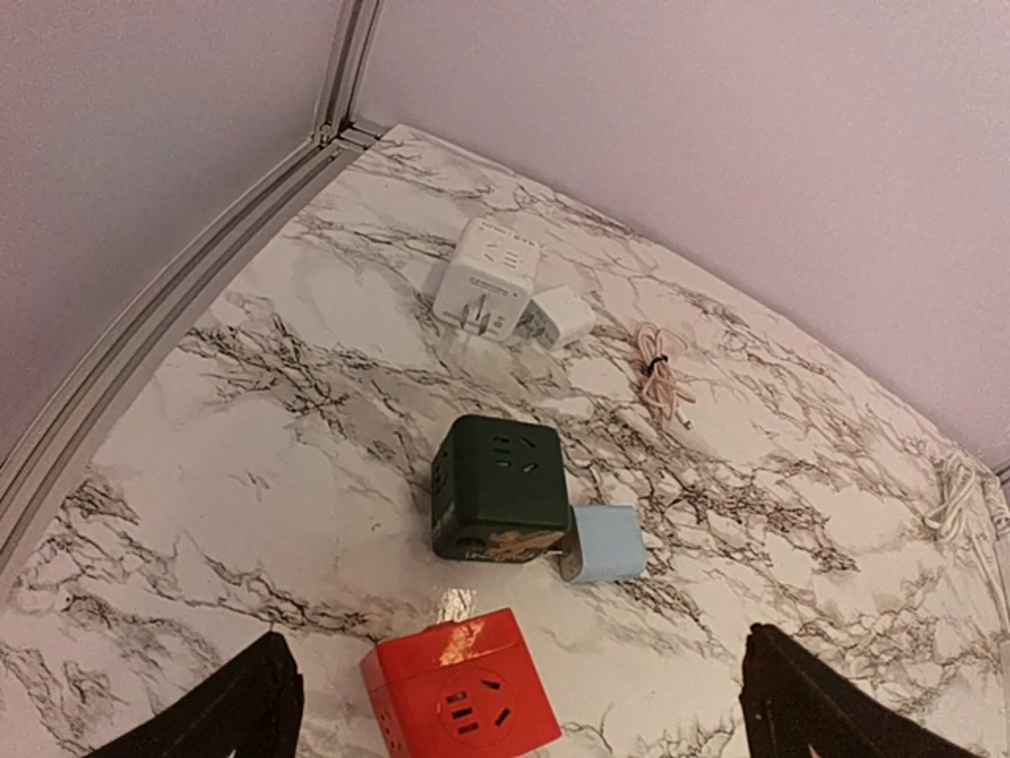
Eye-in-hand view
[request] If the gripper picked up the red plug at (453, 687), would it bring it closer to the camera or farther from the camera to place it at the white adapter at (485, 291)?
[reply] farther
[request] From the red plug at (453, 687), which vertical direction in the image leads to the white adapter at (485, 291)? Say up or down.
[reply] up
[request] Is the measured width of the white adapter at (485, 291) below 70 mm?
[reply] yes
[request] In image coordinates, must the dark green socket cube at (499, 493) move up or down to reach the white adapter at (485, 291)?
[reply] up
